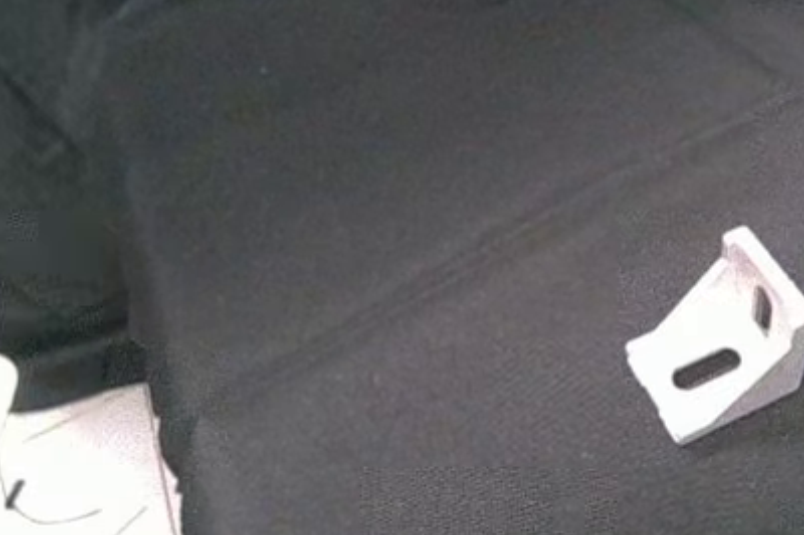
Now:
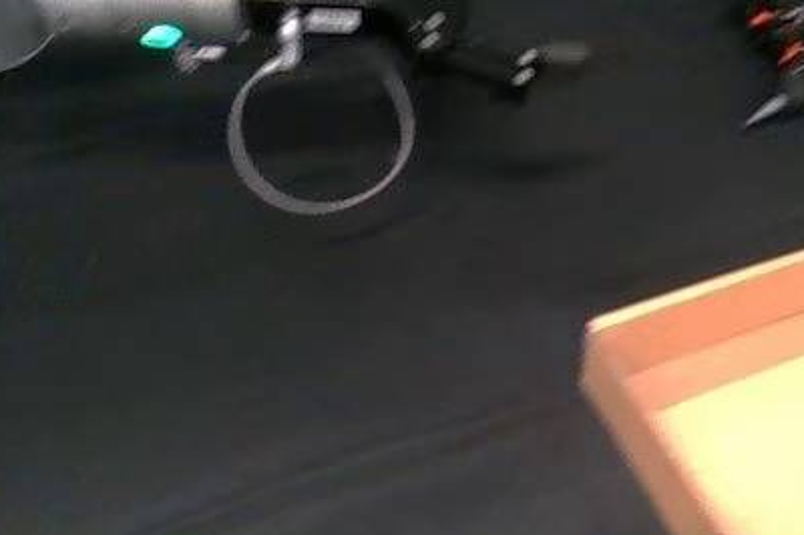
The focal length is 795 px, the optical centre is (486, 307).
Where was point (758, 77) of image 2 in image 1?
out of view
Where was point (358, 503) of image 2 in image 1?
[614, 222]
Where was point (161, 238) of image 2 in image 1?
[327, 35]
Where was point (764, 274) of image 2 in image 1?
out of view
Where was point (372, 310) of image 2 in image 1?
[569, 49]
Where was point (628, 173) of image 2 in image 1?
out of view
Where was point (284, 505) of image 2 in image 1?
[535, 239]
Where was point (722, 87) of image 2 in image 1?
out of view
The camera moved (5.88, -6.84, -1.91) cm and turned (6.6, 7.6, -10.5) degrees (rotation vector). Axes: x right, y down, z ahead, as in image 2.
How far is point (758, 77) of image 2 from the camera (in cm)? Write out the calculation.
Same point in image 1: out of view, so can't triangulate
Depth ≈ 50.1 cm
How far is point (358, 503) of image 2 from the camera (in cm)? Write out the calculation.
Same point in image 1: (614, 222)
Lens distortion: small
Corrected for the turn = (614, 222) rotated by (-6.6, -7.6, 10.5) degrees = (512, 329)
Shift in y = 329 − 503 = -174 px
Pixels from centre = 329 − 307 = 22 px
Depth = (focal length × move down − pixels from centre × move ahead) / shift = (795 × (-6.84) − 22 × (-1.91)) / (-174) = (-5437.8 − (-42.02)) / (-174) = -5395.78 / (-174) = 31.0 cm
